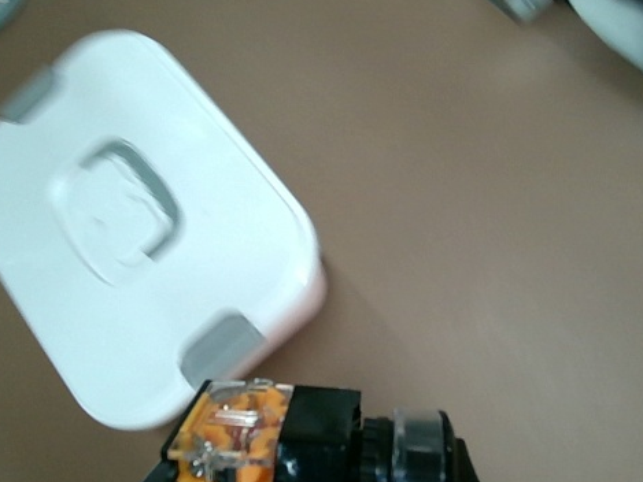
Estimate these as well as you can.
The distance from the camera to pixel 50,195 exceeds that to the switch @ 302,474 by 373 mm.
A string stretched from the switch @ 302,474 to pixel 65,440 would measure 578 mm.
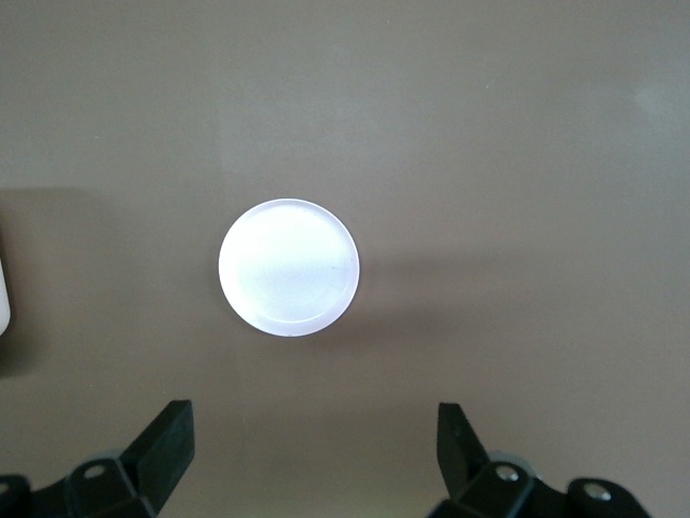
A string stretched from pixel 564,92 to the round pink plate @ 290,267 would measure 423 mm.
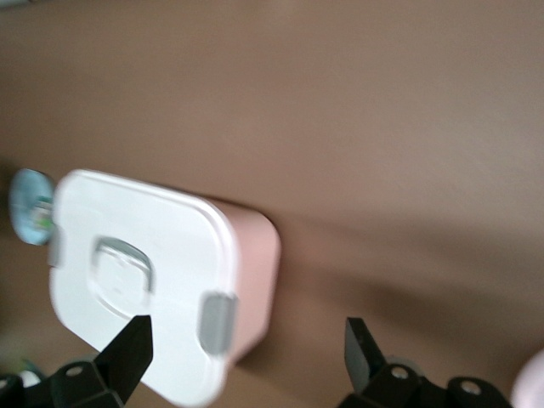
A string stretched from pixel 303,346 to the box @ 144,273 would measure 236 mm.
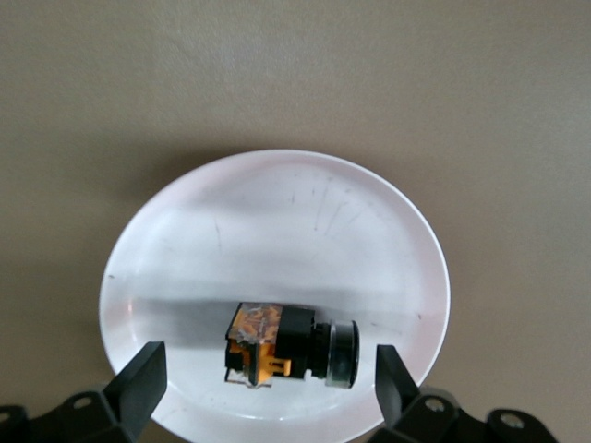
A string stretched from the pink plate @ 277,212 to the orange switch @ 288,345 would measure 67 mm.
